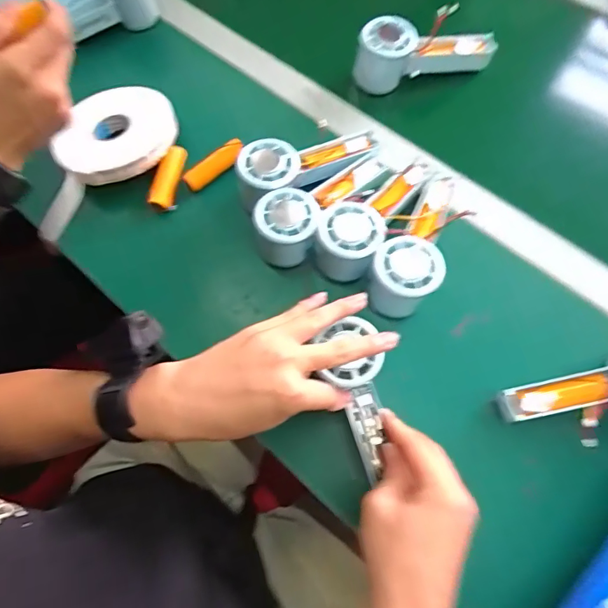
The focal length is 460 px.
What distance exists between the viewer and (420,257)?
400mm

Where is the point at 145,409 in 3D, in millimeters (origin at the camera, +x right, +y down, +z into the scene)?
(-116, 76, 330)

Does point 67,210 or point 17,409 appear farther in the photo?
point 67,210

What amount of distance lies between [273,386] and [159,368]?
0.308ft

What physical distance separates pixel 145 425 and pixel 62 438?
0.104m

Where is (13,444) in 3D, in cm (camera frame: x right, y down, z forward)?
(-24.8, 11.9, 38.0)

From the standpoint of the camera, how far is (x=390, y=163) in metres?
0.464

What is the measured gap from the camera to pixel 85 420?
0.377 metres

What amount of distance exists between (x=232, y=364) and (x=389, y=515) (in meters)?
0.149

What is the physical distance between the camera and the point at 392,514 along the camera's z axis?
1.055 ft

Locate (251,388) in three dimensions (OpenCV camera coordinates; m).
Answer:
(-0.036, 0.057, 0.315)

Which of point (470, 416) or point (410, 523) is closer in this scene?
point (410, 523)

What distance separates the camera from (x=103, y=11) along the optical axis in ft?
1.757

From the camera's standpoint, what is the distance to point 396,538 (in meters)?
0.316

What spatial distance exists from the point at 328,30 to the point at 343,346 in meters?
0.993

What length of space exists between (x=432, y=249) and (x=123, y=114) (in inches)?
14.28

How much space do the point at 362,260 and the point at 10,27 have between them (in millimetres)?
324

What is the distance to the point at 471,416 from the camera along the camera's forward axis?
1.408 feet

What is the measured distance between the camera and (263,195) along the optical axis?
41.9 centimetres

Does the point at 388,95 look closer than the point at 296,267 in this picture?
No

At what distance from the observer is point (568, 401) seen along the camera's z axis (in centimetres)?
39.2

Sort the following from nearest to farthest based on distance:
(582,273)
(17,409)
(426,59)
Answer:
(17,409), (582,273), (426,59)

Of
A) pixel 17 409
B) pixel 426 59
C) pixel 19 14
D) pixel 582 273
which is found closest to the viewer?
pixel 19 14
